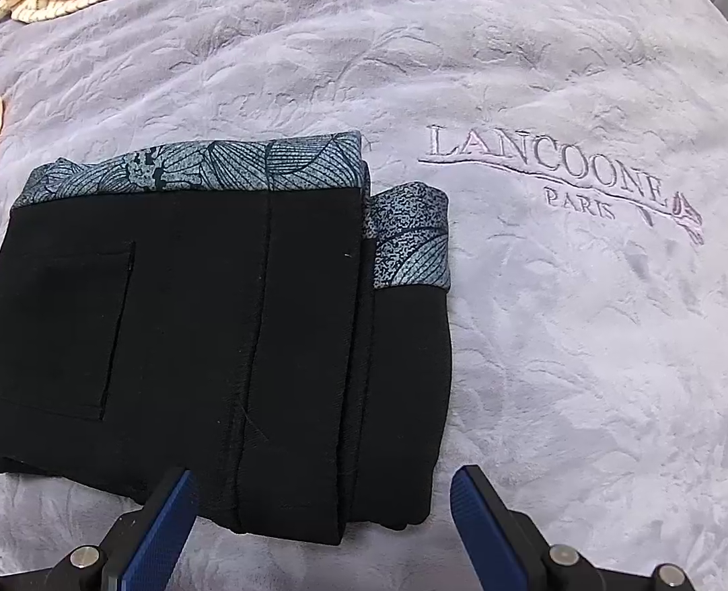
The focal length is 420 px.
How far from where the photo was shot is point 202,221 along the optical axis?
20.3cm

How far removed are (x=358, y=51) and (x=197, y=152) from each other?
156 millimetres

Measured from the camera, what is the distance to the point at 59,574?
52 millimetres

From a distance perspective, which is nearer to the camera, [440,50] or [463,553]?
[463,553]

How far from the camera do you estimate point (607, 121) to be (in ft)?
0.91

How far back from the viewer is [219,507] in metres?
0.15

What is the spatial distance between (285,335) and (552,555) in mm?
143

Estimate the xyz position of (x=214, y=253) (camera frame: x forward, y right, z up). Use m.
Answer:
(0.199, -0.074, 0.023)

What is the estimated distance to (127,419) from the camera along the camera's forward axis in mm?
174

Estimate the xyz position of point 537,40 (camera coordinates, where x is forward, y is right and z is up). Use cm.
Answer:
(28.2, 15.0, 22.4)

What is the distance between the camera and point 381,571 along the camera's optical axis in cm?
18.4

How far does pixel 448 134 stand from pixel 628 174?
0.485 ft

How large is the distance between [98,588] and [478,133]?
0.30m

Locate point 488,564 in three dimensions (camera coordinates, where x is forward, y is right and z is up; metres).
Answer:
(0.081, 0.032, -0.062)

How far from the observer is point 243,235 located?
0.656 ft

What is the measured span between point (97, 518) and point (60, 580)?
190 mm

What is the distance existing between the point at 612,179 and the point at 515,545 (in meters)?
0.28

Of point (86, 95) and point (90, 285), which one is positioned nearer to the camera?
point (90, 285)

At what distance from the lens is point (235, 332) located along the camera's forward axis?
0.19 metres

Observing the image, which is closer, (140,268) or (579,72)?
(140,268)

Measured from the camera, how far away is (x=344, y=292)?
0.623 ft
